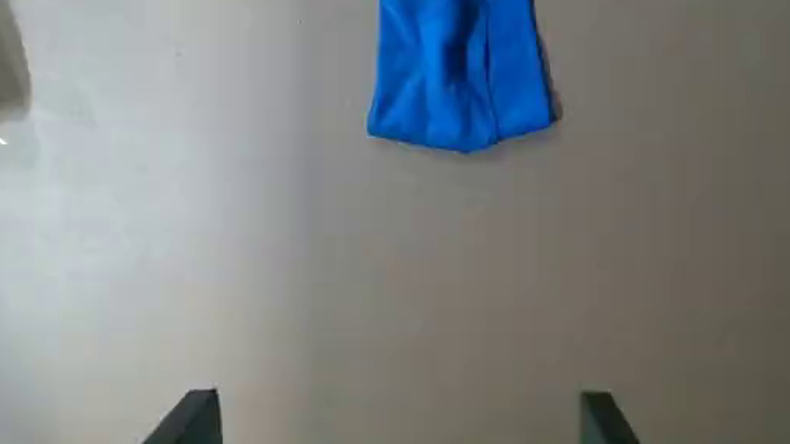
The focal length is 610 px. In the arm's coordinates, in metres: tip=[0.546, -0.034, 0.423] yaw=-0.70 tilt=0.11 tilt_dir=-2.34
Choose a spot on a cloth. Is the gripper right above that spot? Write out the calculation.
Cloth: at (461, 80)
Where the gripper would land: (432, 146)
Gap right in the image ≈ 0.026 m
Gap up in the image ≈ 0.058 m
Image right, in the arm's axes = (cos(yaw), sin(yaw)) = (cos(-0.70), sin(-0.70)) = (0.765, -0.644)
Image up, in the arm's axes = (-sin(yaw), cos(yaw)) = (0.644, 0.765)
Move = gap right * image right + gap up * image up = 0.026 * (0.765, -0.644) + 0.058 * (0.644, 0.765) = (0.057, 0.028) m
New position = tip + move = (0.546, -0.034) + (0.057, 0.028) = (0.603, -0.006) m
Length of the move = sqrt(0.057^2 + 0.028^2) = 0.064 m
Lined up (within 0.02 m)? 0.064 >= 0.02, so no
